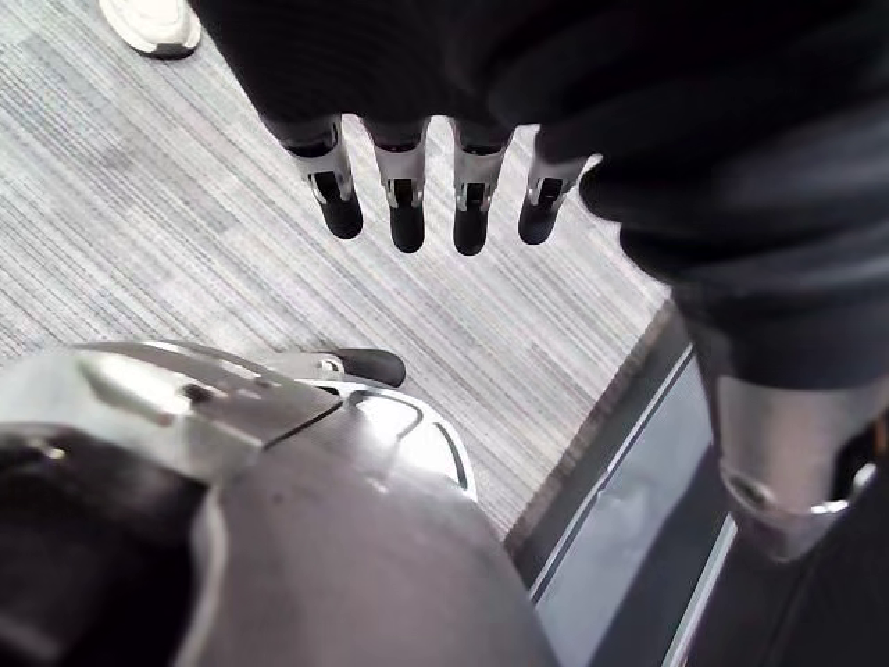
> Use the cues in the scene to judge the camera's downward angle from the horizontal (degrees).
72
